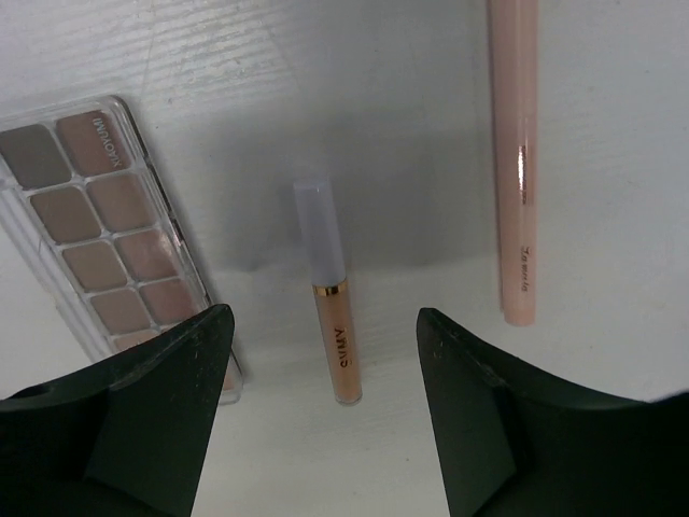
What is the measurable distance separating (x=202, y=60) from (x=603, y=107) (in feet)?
0.440

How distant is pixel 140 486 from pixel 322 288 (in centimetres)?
9.2

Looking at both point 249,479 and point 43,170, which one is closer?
point 43,170

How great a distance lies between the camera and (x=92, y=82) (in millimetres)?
129

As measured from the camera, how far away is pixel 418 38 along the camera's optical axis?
129mm

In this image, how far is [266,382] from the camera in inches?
7.67

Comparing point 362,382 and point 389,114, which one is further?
point 362,382

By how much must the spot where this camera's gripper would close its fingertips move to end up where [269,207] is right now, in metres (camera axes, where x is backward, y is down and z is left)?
(-0.004, -0.038, 0.020)

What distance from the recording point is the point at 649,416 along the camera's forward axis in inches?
1.62

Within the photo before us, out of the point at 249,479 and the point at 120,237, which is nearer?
the point at 120,237

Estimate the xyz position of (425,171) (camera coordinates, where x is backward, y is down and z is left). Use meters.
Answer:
(-0.150, -0.033, -0.031)

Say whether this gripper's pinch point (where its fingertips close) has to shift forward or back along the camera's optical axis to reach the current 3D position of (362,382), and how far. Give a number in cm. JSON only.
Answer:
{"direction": "forward", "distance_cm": 5.1}

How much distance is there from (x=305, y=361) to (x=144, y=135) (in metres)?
0.112

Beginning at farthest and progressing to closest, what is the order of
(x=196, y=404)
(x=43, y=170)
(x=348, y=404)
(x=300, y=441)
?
1. (x=300, y=441)
2. (x=348, y=404)
3. (x=43, y=170)
4. (x=196, y=404)

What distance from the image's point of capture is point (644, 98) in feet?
0.468

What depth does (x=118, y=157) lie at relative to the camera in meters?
0.137

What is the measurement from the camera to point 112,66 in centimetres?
12.7

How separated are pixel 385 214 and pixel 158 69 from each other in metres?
0.089

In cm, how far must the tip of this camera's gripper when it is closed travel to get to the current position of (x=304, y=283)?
2.4

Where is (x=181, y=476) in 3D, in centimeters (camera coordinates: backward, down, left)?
(-10.3, 5.2, 3.9)

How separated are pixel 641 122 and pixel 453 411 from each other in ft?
0.411

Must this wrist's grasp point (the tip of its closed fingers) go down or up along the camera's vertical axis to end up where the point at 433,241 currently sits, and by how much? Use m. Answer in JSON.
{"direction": "up", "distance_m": 0.026}

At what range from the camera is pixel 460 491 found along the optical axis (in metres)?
0.096

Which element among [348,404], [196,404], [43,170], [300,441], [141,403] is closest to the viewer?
[141,403]

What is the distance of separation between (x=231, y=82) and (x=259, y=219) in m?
0.047

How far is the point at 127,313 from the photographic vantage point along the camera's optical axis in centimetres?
16.7

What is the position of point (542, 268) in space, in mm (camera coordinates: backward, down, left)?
(-174, 2, -84)
